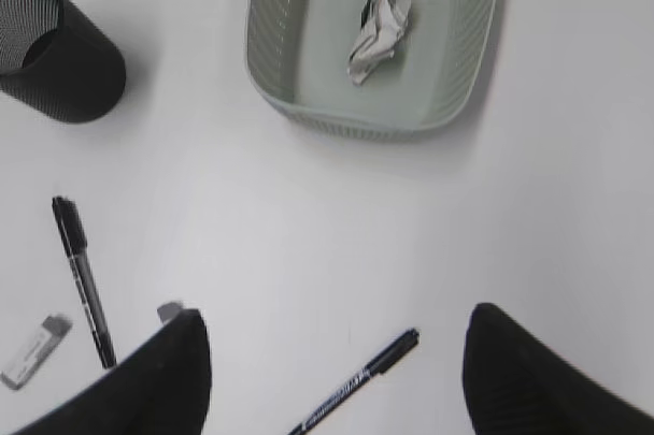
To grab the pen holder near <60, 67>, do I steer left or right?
Left
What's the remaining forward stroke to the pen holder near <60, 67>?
0.26 meters
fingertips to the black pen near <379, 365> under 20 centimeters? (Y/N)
N
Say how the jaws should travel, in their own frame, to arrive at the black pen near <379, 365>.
0.03 meters to the right, 0.18 meters down and 0.22 meters forward
